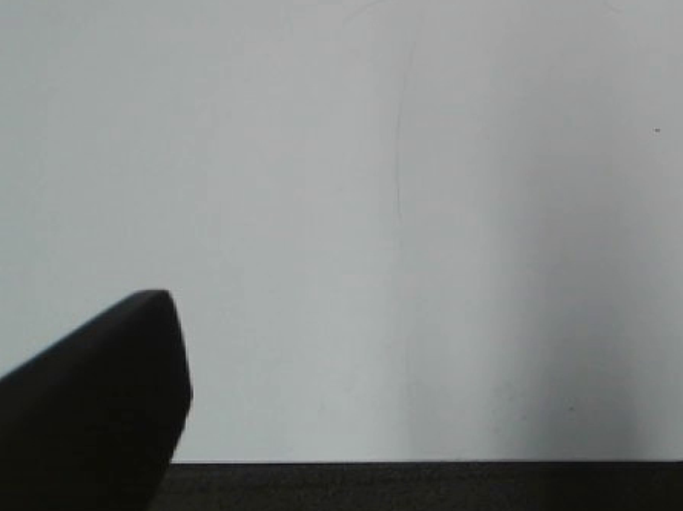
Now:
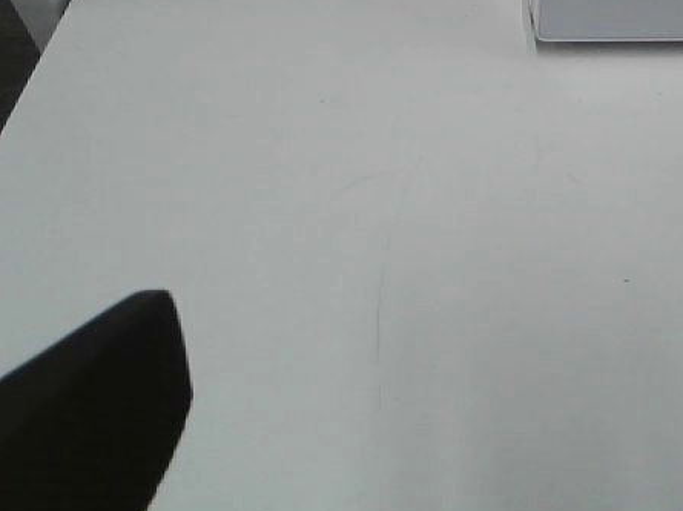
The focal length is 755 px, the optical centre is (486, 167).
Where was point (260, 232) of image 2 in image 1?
[261, 75]
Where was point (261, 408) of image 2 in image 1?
[284, 271]
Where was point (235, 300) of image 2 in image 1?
[244, 154]
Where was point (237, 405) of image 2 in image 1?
[259, 268]
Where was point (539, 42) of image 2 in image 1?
out of view
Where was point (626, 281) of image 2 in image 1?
[655, 138]
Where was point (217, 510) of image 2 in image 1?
[252, 368]
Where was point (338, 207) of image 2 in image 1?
[344, 45]
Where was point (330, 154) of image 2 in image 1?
out of view
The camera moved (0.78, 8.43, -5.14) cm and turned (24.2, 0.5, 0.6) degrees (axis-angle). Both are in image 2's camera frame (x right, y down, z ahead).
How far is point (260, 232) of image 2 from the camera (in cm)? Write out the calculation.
Match in image 1: (261, 75)
Lens distortion: small
Corrected for the turn = (261, 75) rotated by (-24.2, -0.5, -0.6) degrees = (245, 404)
Disparity in y = 404 - 232 = 172 px
Pixels from centre = 404 - 167 = 237 px
Depth = (focal length * move down - pixels from centre * move ahead) / disparity = (755 * 8.43 - 237 * (-5.14)) / 172 = (6364.65 - (-1218.18)) / 172 = 7582.83 / 172 = 44.1 cm
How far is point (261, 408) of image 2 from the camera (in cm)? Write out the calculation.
Match in image 1: (284, 271)
Lens distortion: small
Corrected for the turn = (284, 271) rotated by (-24.2, -0.5, -0.6) degrees = (245, 643)
Disparity in y = 643 - 408 = 235 px
Pixels from centre = 643 - 167 = 476 px
Depth = (focal length * move down - pixels from centre * move ahead) / disparity = (755 * 8.43 - 476 * (-5.14)) / 235 = (6364.65 - (-2446.64)) / 235 = 8811.29 / 235 = 37.5 cm
